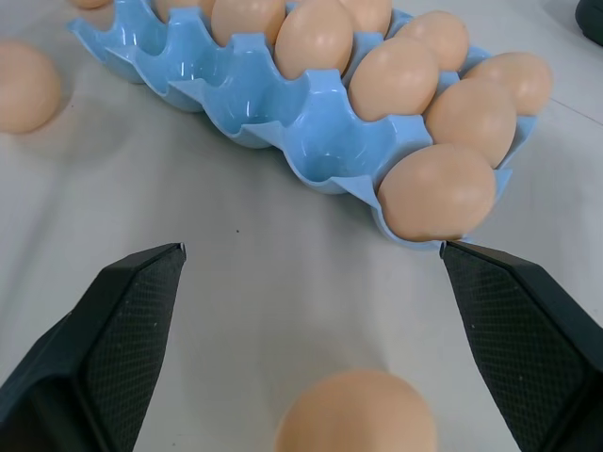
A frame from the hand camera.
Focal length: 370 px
Input: Depth to the point at (377, 19), please. Report lengths in millimetres. Roughly is fine.
Output: 216 mm
Input: Depth to the point at (227, 88), please. Report lengths in millimetres. Roughly is fine.
Output: 190 mm
Input: Depth to the point at (366, 62), please. Report lengths in millimetres. Roughly is fine.
Output: 191 mm
Input: Depth to the point at (566, 386), please. Report lengths in millimetres. Roughly is fine.
Output: 58 mm
Input: Depth to the point at (295, 233), please. Report lengths in millimetres. Roughly is fine.
Output: 173 mm
Input: Depth to the point at (566, 309), please. Report lengths in millimetres. Roughly is fine.
Output: 64 mm
